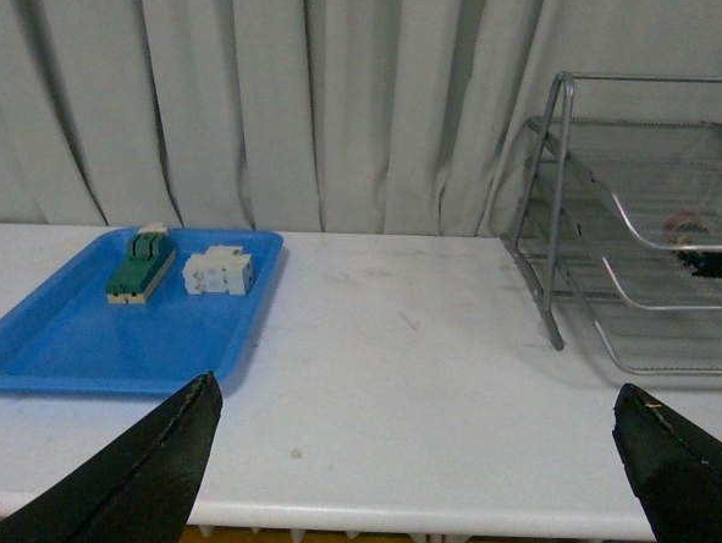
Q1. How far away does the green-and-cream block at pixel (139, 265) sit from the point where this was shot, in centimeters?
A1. I'd say 61.0cm.

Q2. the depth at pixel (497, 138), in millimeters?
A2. 661mm.

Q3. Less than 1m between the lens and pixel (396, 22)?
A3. yes

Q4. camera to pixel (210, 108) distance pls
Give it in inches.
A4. 25.6in from the camera.

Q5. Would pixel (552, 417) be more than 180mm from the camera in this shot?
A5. yes

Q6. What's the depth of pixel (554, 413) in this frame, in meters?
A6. The depth is 0.446m.

